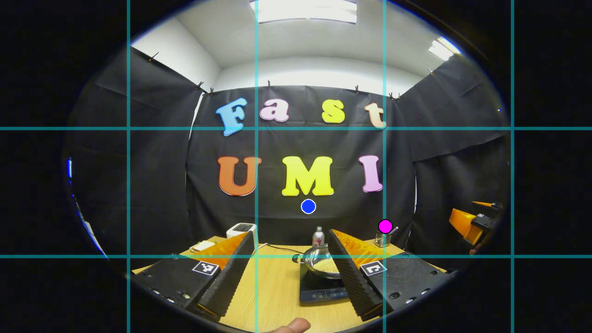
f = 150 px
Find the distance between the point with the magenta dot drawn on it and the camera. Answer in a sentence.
In camera coordinates, the point with the magenta dot drawn on it has a depth of 884 millimetres.
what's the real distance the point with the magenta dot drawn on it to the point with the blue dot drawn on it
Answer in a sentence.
The straight-line distance between the point with the magenta dot drawn on it and the point with the blue dot drawn on it is 626 millimetres.
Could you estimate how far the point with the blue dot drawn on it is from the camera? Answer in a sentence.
The distance from the camera to the point with the blue dot drawn on it is 958 millimetres.
